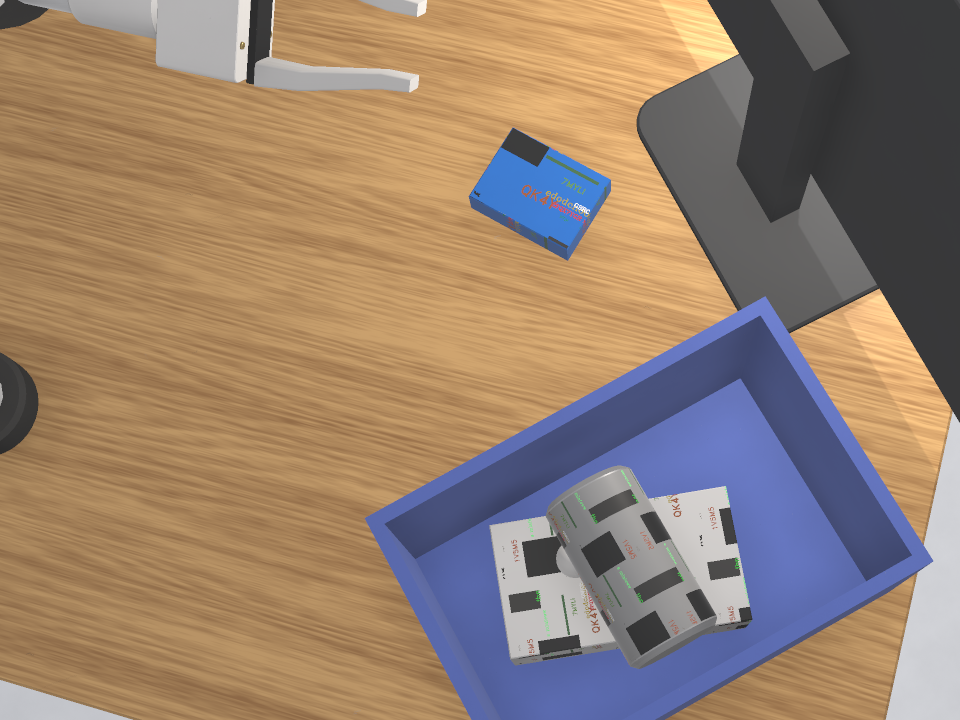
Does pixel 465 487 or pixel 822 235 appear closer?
pixel 465 487

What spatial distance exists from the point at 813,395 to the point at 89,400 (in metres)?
0.564

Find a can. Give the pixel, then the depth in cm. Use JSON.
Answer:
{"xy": [630, 566], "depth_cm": 102.2}

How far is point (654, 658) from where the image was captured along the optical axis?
1.026 metres

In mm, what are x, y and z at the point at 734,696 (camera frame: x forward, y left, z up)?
(1140, -184, -243)

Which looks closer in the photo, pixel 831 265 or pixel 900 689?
pixel 831 265

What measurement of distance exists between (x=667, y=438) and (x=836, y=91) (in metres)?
0.304

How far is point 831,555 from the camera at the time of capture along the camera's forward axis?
115.8 centimetres

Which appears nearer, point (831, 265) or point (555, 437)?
point (555, 437)

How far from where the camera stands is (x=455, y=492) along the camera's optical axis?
3.431ft

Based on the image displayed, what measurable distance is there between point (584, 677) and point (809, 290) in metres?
0.338

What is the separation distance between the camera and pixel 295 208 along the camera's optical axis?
1.265 metres

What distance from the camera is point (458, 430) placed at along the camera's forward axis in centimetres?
120.8

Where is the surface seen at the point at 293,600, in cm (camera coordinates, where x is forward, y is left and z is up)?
(118.4, 14.0, -18.0)

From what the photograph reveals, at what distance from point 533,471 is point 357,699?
218 mm

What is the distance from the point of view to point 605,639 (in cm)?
109.4

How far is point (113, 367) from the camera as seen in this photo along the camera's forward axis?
1243 millimetres

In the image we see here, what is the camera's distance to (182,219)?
127.1 centimetres
